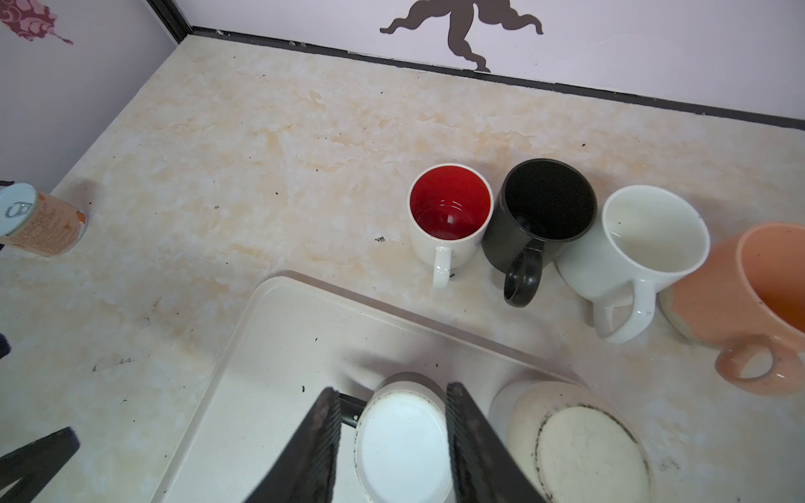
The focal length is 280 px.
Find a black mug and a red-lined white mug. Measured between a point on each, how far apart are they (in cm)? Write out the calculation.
Black mug: at (546, 205), depth ≈ 29.7 cm
Red-lined white mug: at (451, 198), depth ≈ 32.4 cm
Offset across the image ≈ 9.5 cm
Depth offset = 32.4 − 29.7 = 2.7 cm
Distance = √(offset across the image² + depth offset²) = √(9.5² + 2.7²) = 9.9 cm
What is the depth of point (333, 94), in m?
0.468
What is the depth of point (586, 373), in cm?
27.9
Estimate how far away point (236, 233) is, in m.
0.383
